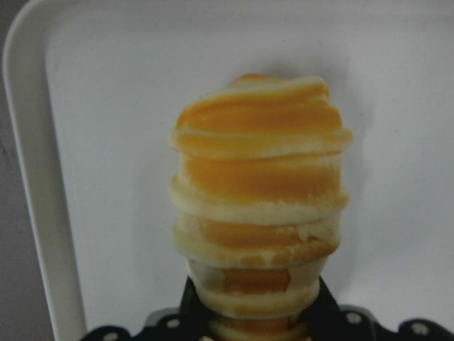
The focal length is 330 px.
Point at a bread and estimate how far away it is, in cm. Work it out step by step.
Location: (259, 205)
Opposite edges: (176, 206), (343, 210)
Apparent size = √((343 − 176)² + (210 − 206)²) = 167 px
True size ≈ 5.6 cm
Distance from the camera = focal length × true size / apparent size = 330 × 5.6 / 167 = 11.1 cm
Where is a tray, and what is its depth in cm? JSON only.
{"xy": [106, 106], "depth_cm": 13.8}
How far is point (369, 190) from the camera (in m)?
0.144
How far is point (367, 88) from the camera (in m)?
0.131
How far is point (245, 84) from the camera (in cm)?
10.8
